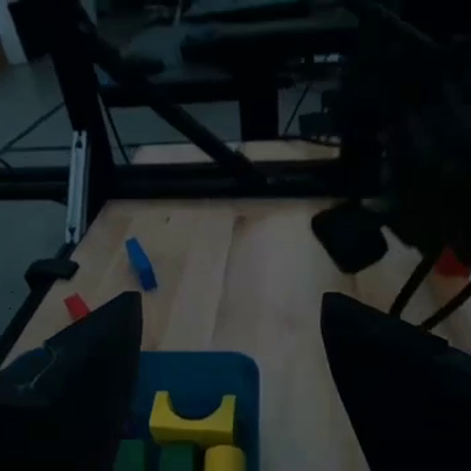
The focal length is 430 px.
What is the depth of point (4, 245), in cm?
200.6
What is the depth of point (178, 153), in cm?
71.5
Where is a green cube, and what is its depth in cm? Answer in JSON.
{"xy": [131, 446], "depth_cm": 30.2}
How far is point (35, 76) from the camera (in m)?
4.74
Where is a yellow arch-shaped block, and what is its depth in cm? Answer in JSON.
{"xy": [209, 432], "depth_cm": 29.2}
